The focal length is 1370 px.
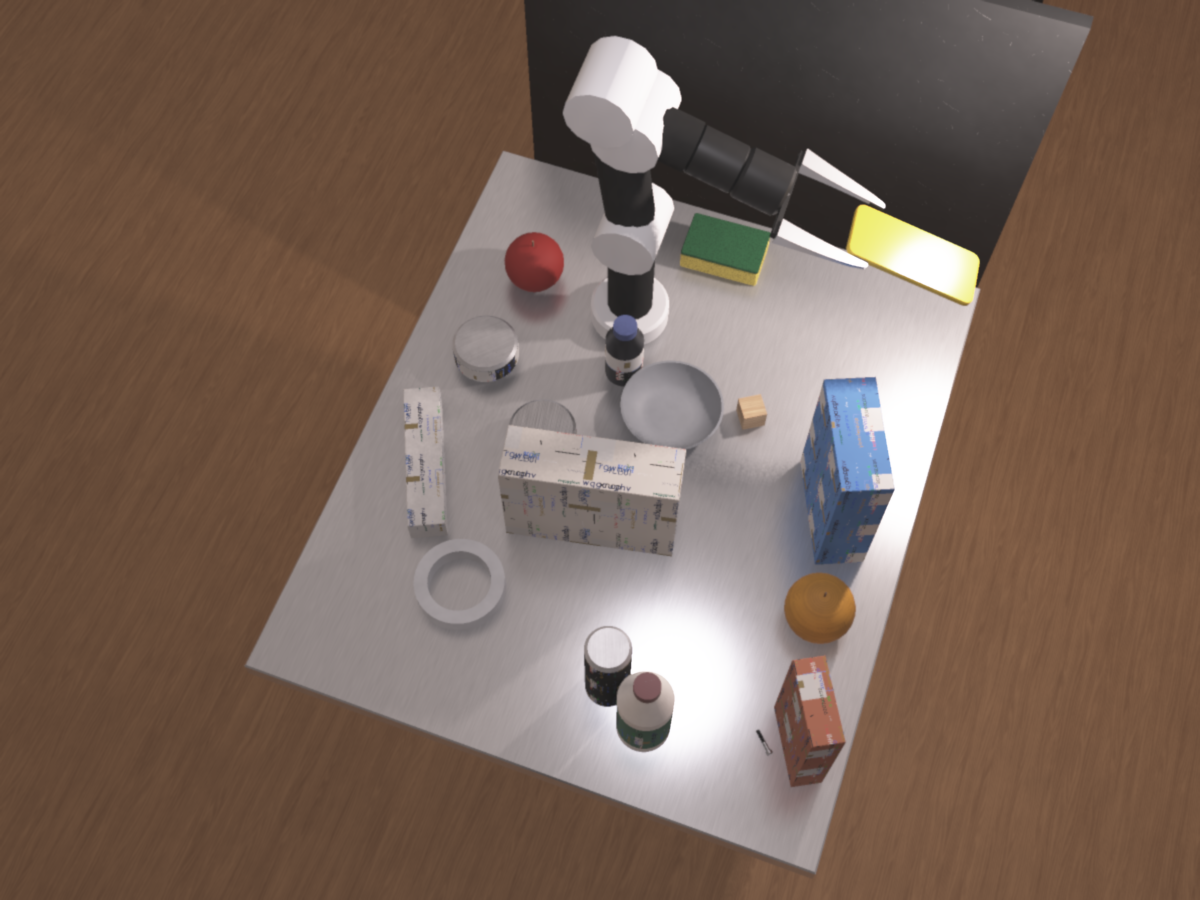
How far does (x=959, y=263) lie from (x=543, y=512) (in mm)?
553

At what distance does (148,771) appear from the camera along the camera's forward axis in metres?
2.451

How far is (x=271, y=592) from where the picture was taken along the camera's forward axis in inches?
102.68

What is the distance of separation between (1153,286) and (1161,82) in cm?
58.5

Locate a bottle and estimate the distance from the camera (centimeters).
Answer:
(623, 350), 170.1 centimeters

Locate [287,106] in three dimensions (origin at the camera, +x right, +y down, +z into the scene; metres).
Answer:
(-0.722, -0.794, 3.158)

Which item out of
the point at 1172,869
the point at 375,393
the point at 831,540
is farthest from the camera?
the point at 375,393

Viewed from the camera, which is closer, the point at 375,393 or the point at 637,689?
the point at 637,689

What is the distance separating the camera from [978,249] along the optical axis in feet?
6.492

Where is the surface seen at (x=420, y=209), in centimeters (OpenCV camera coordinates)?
(-39.7, -53.2, 302.3)

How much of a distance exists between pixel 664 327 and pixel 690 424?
0.483 feet

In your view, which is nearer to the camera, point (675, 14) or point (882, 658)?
point (675, 14)

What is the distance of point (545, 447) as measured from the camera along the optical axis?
155.0cm

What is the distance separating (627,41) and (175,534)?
1.610 m

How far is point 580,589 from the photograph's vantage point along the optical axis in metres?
1.644

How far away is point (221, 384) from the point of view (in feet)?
9.246

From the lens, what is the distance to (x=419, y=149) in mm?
3101

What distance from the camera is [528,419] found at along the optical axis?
1.710 metres

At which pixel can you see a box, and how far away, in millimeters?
(591,490), 1532 millimeters
